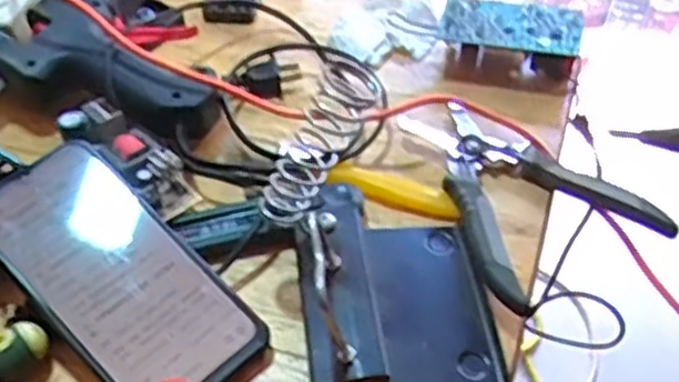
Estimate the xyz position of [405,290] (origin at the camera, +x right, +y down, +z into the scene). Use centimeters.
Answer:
(3.6, 5.4, 43.1)

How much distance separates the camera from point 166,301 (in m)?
0.409

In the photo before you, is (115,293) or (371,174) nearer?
(115,293)

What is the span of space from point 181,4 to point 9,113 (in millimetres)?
151

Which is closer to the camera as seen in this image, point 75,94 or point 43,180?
point 43,180

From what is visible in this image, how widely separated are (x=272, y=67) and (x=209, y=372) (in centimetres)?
23.2

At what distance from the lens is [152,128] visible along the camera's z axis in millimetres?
504

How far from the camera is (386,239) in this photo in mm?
458

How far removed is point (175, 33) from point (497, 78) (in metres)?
0.232

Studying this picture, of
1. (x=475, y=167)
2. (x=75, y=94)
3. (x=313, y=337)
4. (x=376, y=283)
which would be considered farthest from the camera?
(x=75, y=94)

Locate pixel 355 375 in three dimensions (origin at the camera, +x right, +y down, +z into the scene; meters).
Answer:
(0.008, 0.088, 0.379)

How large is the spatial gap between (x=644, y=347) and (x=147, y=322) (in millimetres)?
736

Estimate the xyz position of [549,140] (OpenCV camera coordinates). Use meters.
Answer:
(0.135, -0.032, 0.509)

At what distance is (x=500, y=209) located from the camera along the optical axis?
1.577ft

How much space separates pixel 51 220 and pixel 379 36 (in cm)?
27.5

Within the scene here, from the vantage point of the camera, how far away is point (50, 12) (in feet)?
1.787

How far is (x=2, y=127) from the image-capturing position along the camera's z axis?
1.768ft

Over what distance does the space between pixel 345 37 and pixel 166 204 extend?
0.650 ft

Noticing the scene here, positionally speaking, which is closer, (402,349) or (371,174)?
(402,349)

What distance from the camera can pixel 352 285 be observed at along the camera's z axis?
0.413 m

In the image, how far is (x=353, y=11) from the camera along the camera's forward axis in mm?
608

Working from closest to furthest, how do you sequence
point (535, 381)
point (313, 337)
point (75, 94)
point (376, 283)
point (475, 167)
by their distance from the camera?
1. point (313, 337)
2. point (376, 283)
3. point (475, 167)
4. point (75, 94)
5. point (535, 381)

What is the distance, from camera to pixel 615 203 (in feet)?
1.549
